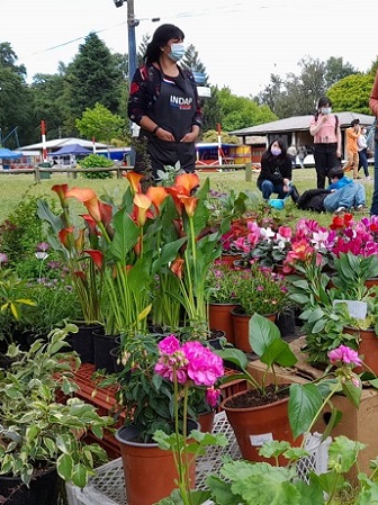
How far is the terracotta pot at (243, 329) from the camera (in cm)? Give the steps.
Opposite edges: (244, 312), (245, 352)
True size ≈ 16.1 cm
Apparent size = sqrt((245 - 244)^2 + (352 - 312)^2) = 40 px
Focal length ≈ 630 px
Distance = focal length * true size / apparent size = 630 * 16.1 / 40 = 253.6 cm
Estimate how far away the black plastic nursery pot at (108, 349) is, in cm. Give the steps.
Opposite edges: (104, 331), (104, 371)
True size ≈ 14.4 cm
Apparent size = 371 - 331 = 40 px
Distance = focal length * true size / apparent size = 630 * 14.4 / 40 = 226.8 cm
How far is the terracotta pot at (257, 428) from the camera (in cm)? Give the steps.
Opposite edges: (250, 389), (278, 465)
True size ≈ 22.1 cm
Apparent size = sqrt((278 - 250)^2 + (465 - 389)^2) = 81 px
Distance = focal length * true size / apparent size = 630 * 22.1 / 81 = 171.9 cm
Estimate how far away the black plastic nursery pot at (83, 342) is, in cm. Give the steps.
Opposite edges: (86, 323), (82, 362)
True size ≈ 15.4 cm
Apparent size = sqrt((86 - 82)^2 + (362 - 323)^2) = 39 px
Distance = focal length * true size / apparent size = 630 * 15.4 / 39 = 248.8 cm
